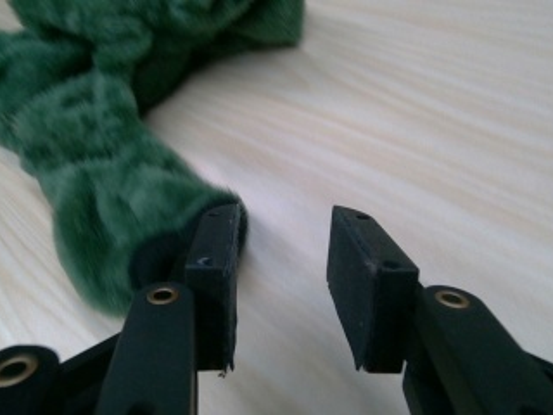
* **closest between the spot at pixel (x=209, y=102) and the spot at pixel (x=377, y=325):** spot at pixel (x=377, y=325)
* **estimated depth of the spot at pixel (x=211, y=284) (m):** 0.07
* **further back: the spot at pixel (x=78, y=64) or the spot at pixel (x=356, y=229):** spot at pixel (x=78, y=64)
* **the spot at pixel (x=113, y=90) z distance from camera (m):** 0.17
